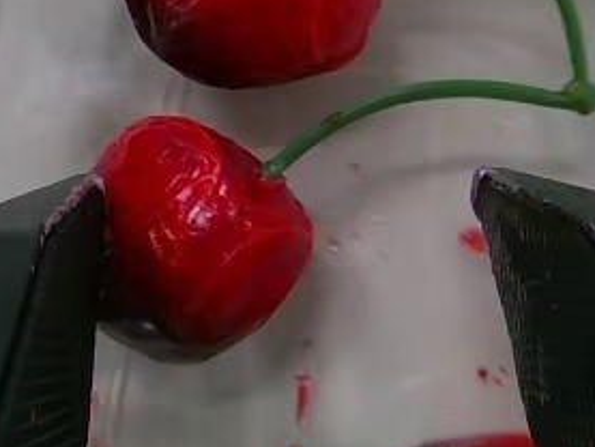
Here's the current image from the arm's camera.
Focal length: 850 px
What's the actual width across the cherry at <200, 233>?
2.8 cm.
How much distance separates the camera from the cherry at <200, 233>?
10.0 cm.
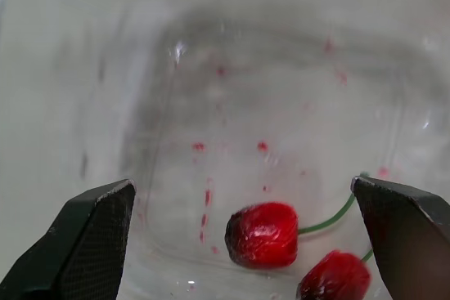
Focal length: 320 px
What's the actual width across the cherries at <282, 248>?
2.8 cm.
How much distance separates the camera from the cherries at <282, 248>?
11.8 cm.
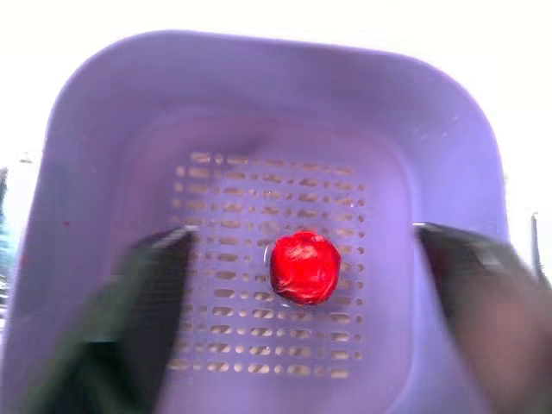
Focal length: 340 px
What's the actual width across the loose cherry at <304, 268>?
3.1 cm.
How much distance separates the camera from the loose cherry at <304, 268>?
14.3 cm.
